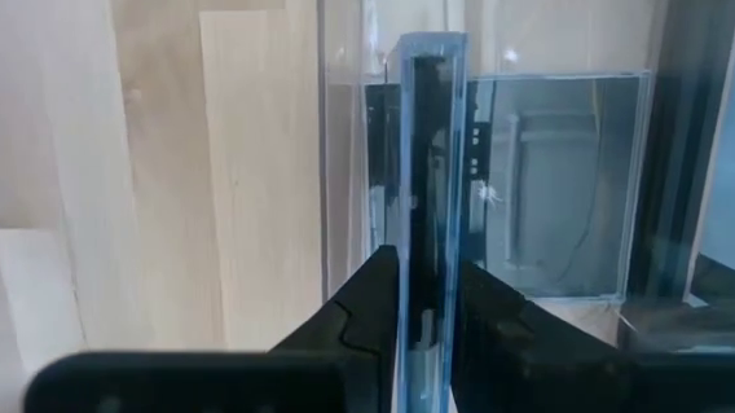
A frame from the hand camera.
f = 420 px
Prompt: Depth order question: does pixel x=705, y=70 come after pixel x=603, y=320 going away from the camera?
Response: No

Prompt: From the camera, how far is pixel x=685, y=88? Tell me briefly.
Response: Maybe 21.1 centimeters.

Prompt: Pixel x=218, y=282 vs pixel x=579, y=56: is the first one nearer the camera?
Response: No

